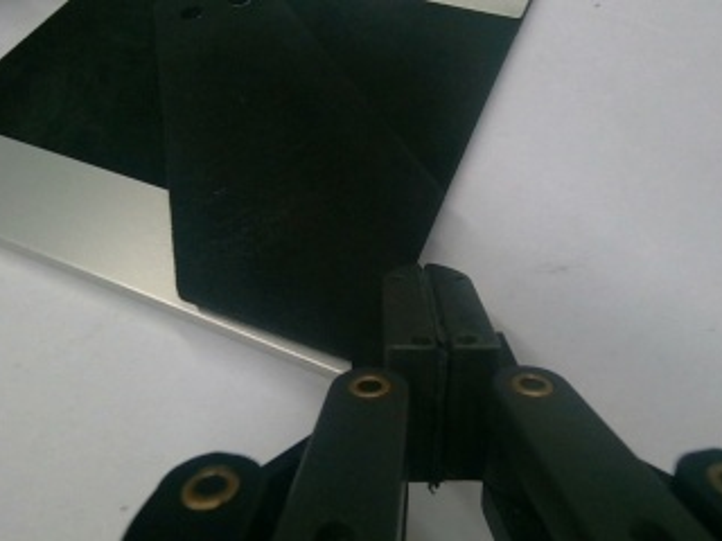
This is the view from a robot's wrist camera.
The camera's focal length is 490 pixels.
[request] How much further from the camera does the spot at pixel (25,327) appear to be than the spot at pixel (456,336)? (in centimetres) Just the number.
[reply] 5.0
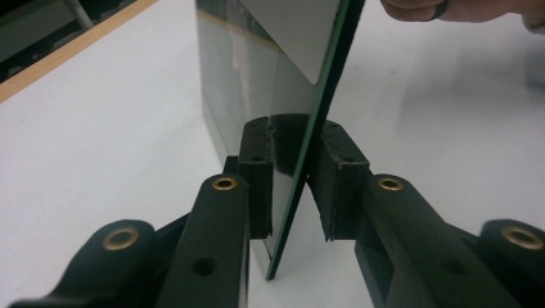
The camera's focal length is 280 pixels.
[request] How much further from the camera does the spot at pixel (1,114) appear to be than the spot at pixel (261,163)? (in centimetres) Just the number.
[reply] 20.8
